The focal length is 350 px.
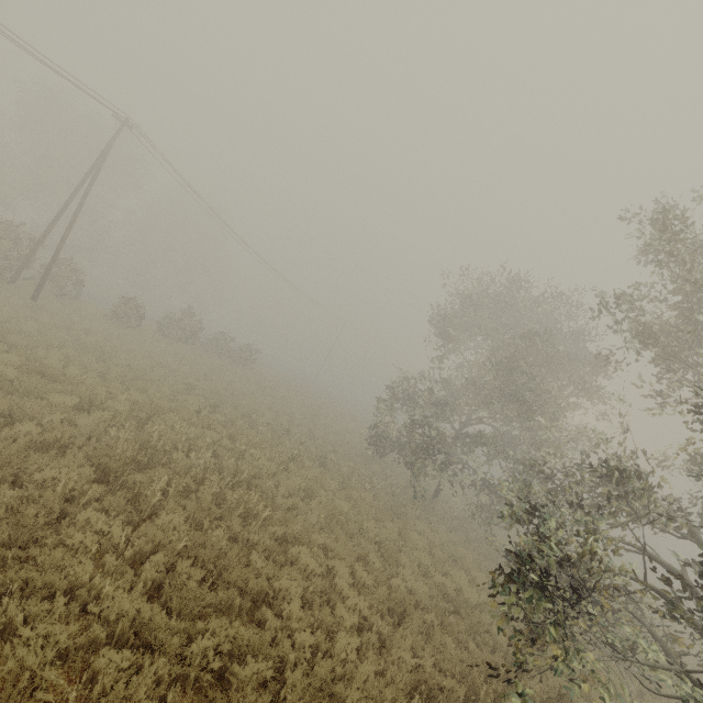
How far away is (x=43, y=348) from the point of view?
43.8ft

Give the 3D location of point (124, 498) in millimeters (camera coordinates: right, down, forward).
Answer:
(-5062, 3272, 7844)

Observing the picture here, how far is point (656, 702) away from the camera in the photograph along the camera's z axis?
1048cm

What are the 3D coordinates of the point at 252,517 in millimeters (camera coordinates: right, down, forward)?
(-2645, 4427, 9352)

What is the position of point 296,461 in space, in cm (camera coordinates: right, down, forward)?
(-243, 484, 1541)

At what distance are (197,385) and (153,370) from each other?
7.93ft

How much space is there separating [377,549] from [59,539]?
8.58m

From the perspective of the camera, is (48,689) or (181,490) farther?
(181,490)

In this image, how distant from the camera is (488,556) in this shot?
53.3 feet

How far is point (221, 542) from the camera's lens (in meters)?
7.43

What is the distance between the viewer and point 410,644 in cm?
778

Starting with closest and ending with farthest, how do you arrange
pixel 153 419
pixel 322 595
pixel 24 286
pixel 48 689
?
pixel 48 689 < pixel 322 595 < pixel 153 419 < pixel 24 286

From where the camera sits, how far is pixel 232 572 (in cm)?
675

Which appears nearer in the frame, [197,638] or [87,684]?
[87,684]

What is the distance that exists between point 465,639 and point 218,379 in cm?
2064

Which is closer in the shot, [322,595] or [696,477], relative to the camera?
[696,477]

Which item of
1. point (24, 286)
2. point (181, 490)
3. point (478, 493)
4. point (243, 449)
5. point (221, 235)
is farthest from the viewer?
point (221, 235)

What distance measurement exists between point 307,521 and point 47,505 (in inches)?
248

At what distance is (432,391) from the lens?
65.1ft

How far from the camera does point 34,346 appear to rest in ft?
44.6
